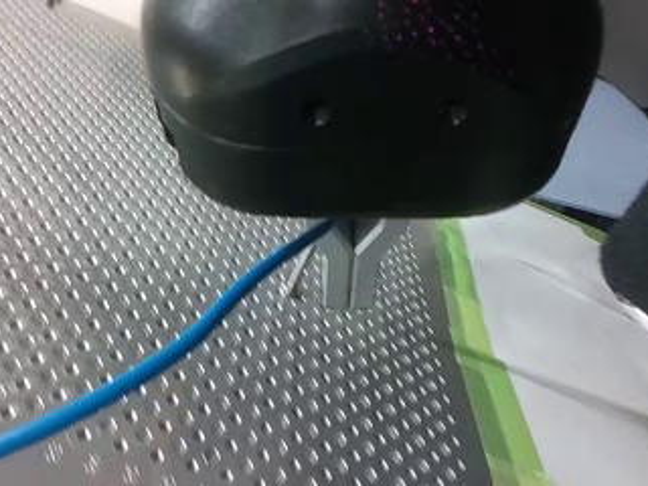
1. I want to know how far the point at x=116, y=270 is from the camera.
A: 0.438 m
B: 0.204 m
A: 0.438 m
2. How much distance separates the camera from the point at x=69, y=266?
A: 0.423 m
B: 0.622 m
A: 0.423 m
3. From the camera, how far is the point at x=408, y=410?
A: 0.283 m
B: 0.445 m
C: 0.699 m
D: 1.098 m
B: 0.445 m
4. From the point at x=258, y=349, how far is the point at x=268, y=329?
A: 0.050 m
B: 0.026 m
B: 0.026 m
